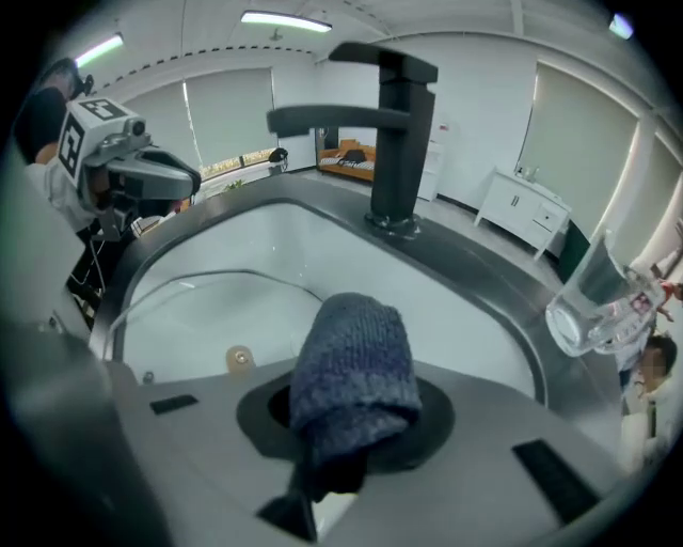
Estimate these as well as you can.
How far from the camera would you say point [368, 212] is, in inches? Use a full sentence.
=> The distance between the lens and point [368, 212] is 8.7 in.
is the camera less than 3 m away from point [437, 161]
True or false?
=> true
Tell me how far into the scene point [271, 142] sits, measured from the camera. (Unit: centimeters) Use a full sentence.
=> The camera is separated from point [271, 142] by 272.8 cm.
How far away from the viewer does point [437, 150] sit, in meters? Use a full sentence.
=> The distance from the camera to point [437, 150] is 1.669 m.
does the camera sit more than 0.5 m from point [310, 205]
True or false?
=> false
